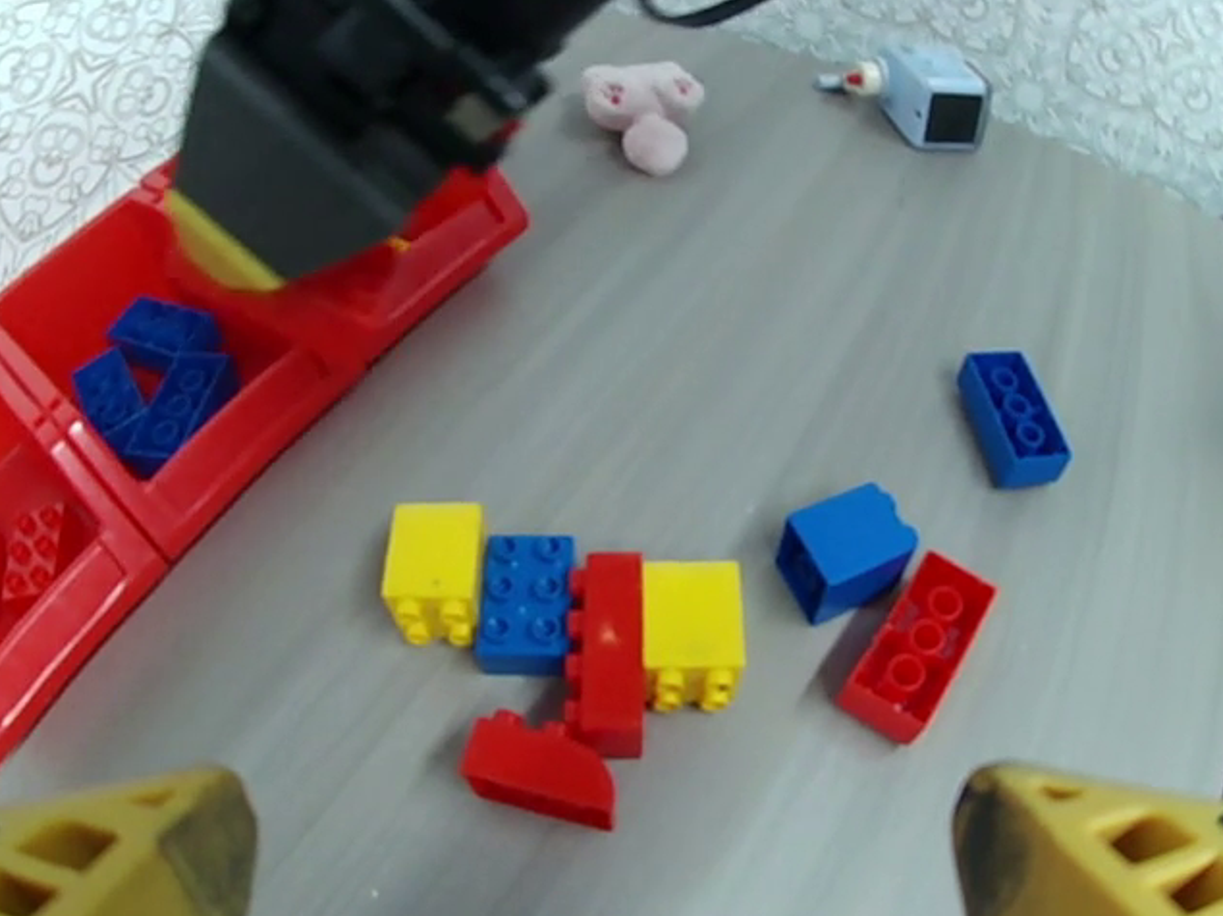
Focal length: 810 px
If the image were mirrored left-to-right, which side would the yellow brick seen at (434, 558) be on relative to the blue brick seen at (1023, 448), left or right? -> Right
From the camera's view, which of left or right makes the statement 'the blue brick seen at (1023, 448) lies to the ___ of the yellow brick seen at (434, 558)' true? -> Right
